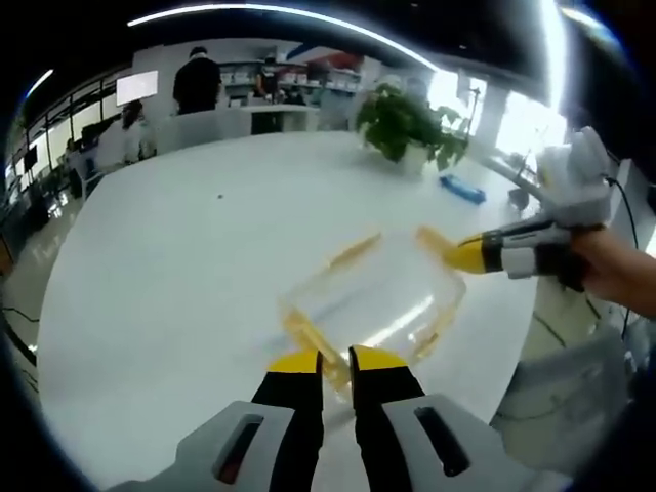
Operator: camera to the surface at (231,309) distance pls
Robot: The camera is 22.6 cm from the surface at (231,309).
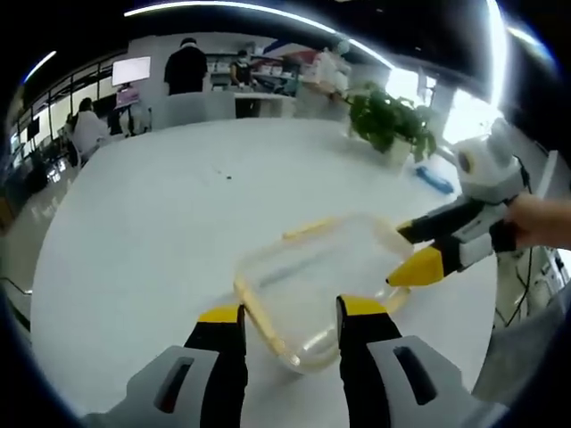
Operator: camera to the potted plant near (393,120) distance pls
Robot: The camera is 49.5 cm from the potted plant near (393,120).
